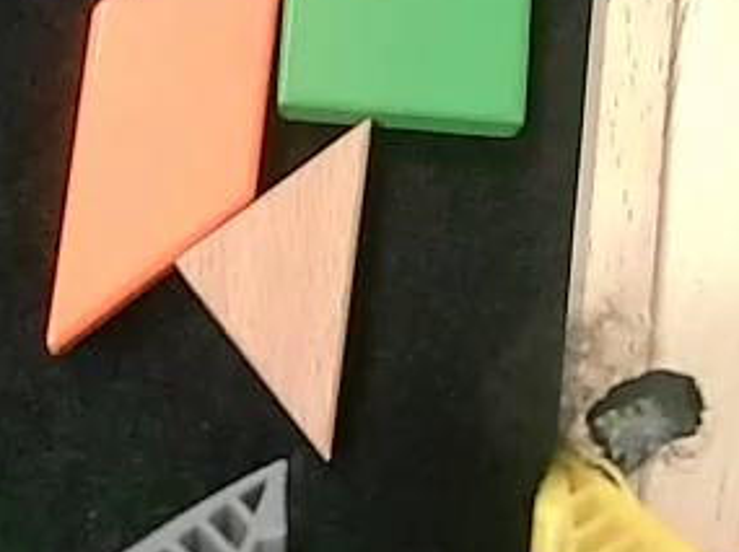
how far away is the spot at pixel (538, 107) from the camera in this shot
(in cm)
17.4 cm
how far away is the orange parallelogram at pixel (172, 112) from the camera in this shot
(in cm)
16.2 cm
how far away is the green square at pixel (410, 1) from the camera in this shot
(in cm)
16.7 cm
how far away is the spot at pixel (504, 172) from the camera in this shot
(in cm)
17.2 cm
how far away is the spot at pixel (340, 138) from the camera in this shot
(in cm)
17.0 cm
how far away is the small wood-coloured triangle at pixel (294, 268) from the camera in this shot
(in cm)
16.0 cm
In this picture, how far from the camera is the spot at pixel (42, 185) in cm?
16.9 cm
